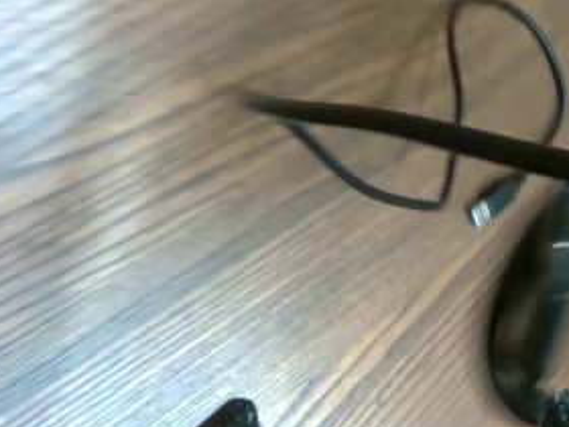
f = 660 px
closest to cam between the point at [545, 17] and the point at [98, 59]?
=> point at [98, 59]
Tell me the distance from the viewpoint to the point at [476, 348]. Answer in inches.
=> 15.9
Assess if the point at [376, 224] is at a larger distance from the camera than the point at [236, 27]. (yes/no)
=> Yes.
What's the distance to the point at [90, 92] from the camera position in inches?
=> 11.0
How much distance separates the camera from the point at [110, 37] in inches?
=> 11.0
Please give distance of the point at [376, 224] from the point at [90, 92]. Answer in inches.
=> 6.1
